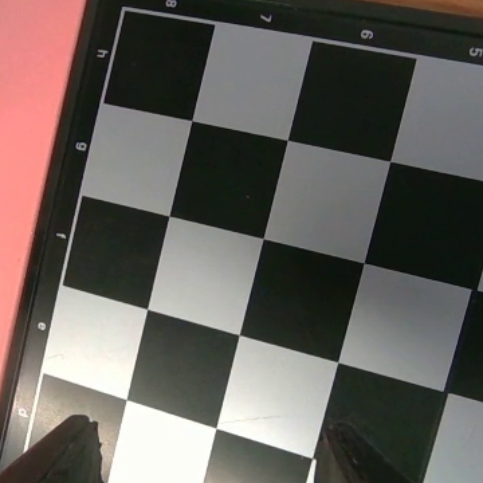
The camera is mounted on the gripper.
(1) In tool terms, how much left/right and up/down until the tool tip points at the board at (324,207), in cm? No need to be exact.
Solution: 3 cm to the right, 2 cm up.
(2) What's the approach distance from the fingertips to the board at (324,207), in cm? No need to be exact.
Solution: About 8 cm.
